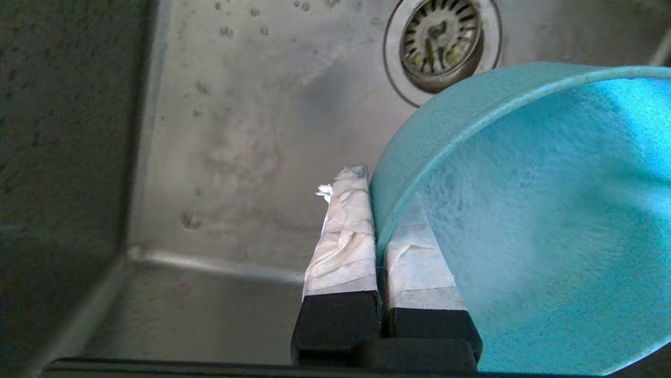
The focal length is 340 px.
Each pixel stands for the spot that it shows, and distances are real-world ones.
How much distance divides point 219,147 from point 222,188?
0.038 meters

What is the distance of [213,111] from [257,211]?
0.101m

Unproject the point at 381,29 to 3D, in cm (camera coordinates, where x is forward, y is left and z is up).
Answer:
(29.7, -4.0, 14.3)

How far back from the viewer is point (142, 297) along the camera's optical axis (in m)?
0.287

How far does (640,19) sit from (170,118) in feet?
1.516

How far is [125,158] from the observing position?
0.273 m

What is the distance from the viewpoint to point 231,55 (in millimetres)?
278

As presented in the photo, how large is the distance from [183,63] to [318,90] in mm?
112

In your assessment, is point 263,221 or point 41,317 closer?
point 41,317

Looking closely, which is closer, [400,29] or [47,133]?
[47,133]

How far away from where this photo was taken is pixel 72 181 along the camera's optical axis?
196 millimetres

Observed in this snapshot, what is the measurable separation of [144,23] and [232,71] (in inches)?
2.68

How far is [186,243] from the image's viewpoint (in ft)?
1.068

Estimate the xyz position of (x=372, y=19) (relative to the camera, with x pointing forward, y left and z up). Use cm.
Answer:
(29.1, -3.1, 14.9)

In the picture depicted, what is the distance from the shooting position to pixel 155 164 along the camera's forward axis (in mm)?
294

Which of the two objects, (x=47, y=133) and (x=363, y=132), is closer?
(x=47, y=133)

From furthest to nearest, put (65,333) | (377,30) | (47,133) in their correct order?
(377,30) > (65,333) > (47,133)

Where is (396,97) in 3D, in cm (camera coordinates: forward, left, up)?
(32.2, -5.7, 9.0)

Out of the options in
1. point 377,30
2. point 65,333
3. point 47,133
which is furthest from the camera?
point 377,30

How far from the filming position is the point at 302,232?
0.349 metres

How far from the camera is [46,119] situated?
157mm

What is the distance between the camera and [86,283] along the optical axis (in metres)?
0.252

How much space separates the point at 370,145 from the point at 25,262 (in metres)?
0.264
